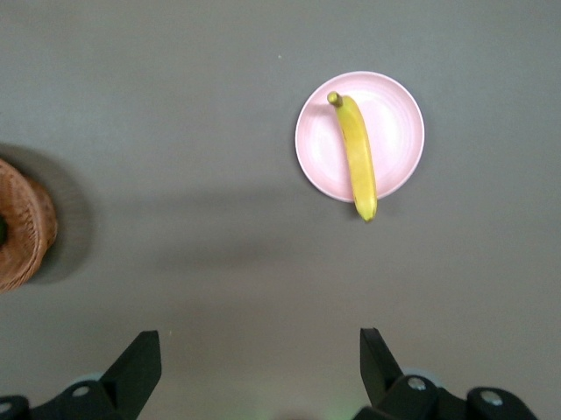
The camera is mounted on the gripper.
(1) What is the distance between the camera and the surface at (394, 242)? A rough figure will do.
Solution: Around 58 centimeters
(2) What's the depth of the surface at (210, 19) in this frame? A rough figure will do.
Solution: Around 52 centimeters
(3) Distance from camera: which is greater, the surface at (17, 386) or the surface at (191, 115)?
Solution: The surface at (17, 386)
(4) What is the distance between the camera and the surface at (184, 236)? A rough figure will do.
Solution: Around 60 centimeters
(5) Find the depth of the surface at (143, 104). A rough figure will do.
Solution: Around 56 centimeters
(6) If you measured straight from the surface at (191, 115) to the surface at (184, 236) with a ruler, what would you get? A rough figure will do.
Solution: Around 21 centimeters
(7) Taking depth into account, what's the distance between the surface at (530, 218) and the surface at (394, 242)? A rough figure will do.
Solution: Around 22 centimeters
